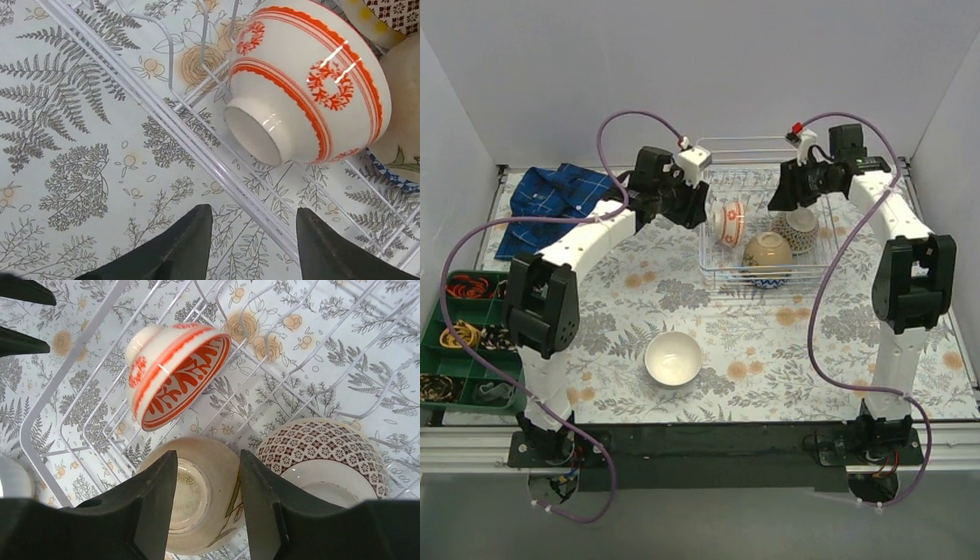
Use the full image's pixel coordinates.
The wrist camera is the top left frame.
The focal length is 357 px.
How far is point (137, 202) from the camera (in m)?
0.284
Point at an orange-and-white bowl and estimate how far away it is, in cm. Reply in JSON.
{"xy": [304, 78], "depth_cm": 18.8}
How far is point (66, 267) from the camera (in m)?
0.275
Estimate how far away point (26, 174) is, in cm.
27.7
